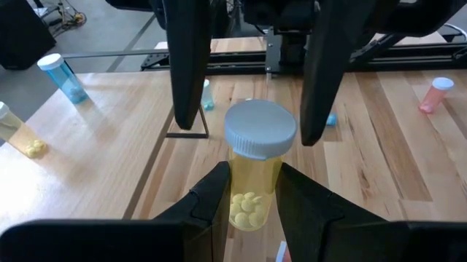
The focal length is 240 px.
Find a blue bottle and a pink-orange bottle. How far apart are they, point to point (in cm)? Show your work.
Blue bottle: at (52, 65), depth ≈ 27.9 cm
Pink-orange bottle: at (443, 84), depth ≈ 37.6 cm
Offset across the image ≈ 55.2 cm
Depth offset = 37.6 - 27.9 = 9.7 cm
Total distance = √(offset across the image² + depth offset²) = √(55.2² + 9.7²) = 56.0 cm
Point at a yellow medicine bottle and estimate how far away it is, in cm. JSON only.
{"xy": [260, 123], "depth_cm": 9.1}
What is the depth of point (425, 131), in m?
0.390
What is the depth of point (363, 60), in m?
0.500
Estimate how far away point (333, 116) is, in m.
0.421
